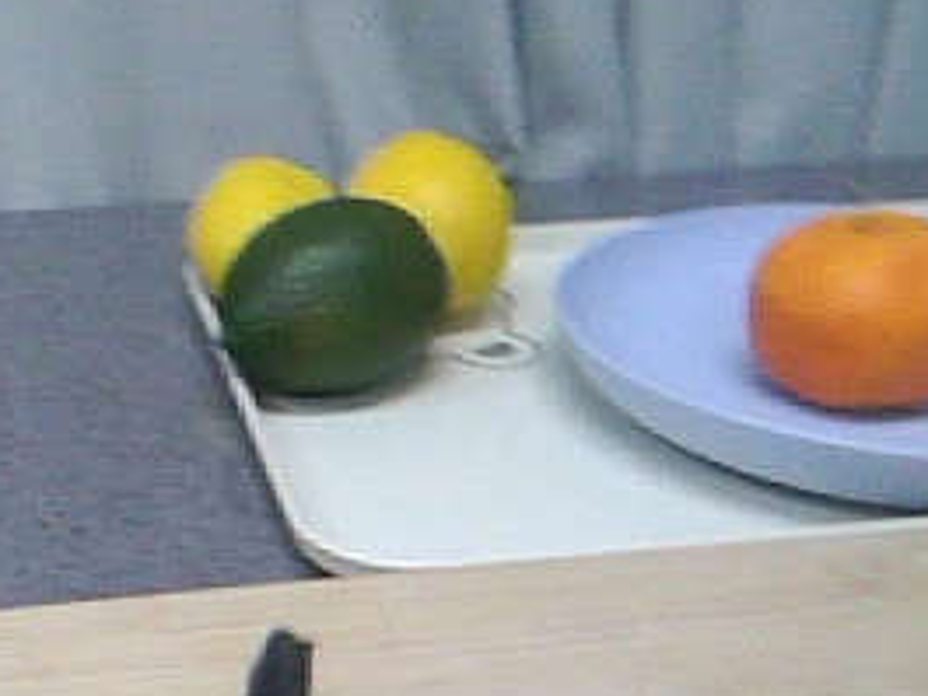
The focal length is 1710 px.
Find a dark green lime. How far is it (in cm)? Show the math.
Pixel: (334, 295)
Endpoints: (225, 295), (442, 295)
Span in pixels = 442 - 225 = 217 px
Real span ≈ 7.4 cm
Depth = focal length * real span / span in pixels = 1710 * 7.4 / 217 = 58.3 cm
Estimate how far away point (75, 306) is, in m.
0.684
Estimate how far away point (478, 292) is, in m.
0.646
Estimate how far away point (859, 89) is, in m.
0.845
